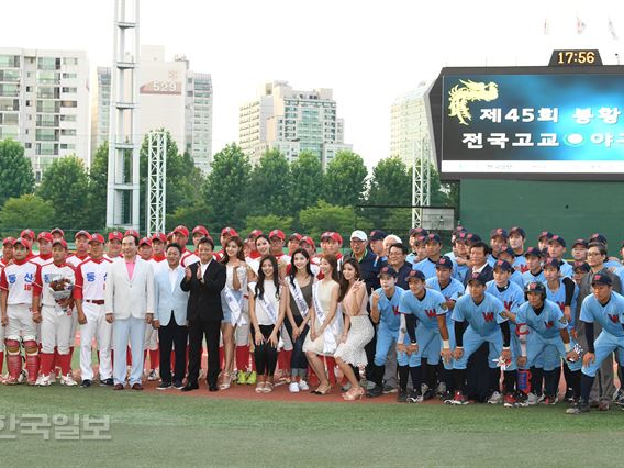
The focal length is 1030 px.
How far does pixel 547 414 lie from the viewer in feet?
31.9

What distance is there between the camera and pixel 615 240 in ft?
84.9

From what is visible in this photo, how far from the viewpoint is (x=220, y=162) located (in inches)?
2676

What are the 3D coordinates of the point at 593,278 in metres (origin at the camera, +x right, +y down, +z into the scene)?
(2.63, 0.41, 9.56)

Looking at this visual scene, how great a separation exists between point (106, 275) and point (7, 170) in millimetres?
60948

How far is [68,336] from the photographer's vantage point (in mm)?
11421

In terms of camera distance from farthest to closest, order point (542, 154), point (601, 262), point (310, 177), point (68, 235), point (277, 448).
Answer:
point (310, 177) > point (68, 235) > point (542, 154) > point (601, 262) > point (277, 448)

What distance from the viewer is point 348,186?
68.2m

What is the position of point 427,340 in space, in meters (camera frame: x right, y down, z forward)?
(1.20, 1.10, 10.67)

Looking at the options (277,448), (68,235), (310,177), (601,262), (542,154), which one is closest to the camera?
(277,448)

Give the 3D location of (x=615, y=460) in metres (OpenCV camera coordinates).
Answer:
(2.22, 1.66, 7.52)

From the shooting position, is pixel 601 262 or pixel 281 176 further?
pixel 281 176

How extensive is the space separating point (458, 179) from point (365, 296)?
1427 cm

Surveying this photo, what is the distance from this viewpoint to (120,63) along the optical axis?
149 feet

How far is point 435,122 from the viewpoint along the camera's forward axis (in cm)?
2458

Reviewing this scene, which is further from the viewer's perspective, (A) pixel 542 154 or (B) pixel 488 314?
(A) pixel 542 154

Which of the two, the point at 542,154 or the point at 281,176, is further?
the point at 281,176

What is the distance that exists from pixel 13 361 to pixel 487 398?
5.16m

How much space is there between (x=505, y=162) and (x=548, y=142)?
1.12 metres

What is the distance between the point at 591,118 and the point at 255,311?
599 inches

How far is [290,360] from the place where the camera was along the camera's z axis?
1172 centimetres

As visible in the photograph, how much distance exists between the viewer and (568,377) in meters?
10.5

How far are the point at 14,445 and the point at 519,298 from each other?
5.04 m
